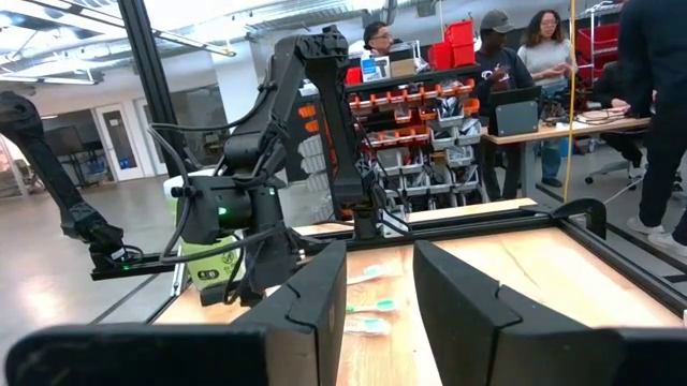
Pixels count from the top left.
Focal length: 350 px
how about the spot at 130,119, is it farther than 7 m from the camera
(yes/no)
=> no
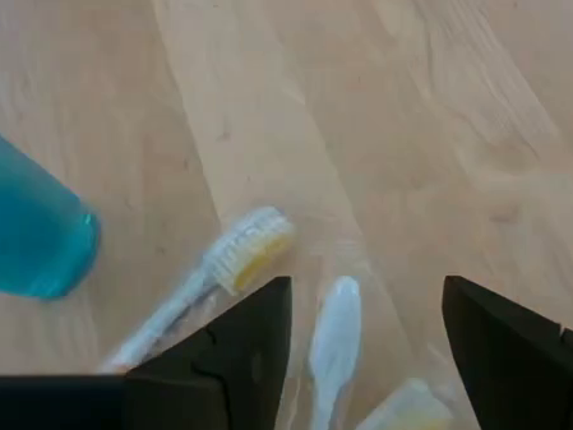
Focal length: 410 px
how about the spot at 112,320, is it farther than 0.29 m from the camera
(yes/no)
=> no
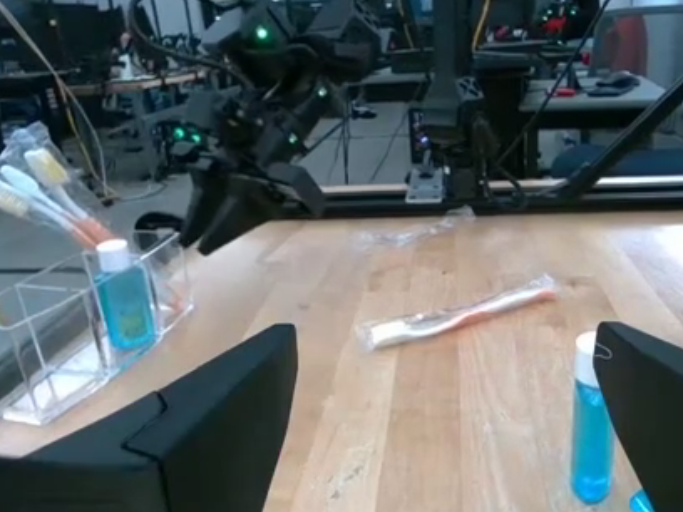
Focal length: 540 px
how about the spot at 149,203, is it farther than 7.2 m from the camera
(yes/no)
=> no
